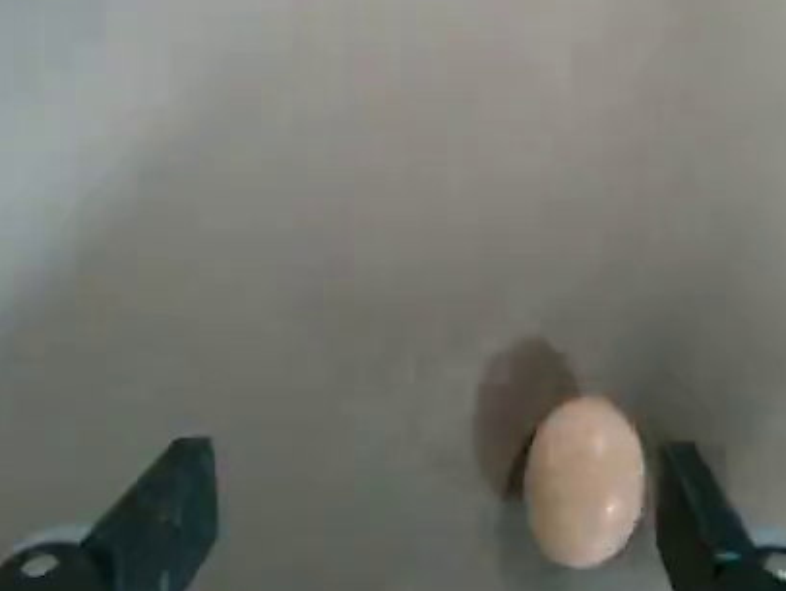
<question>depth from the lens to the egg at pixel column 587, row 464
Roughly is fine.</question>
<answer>It's roughly 25 cm from the lens.</answer>
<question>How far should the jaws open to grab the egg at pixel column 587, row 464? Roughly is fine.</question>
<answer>It's about 4 cm across.</answer>
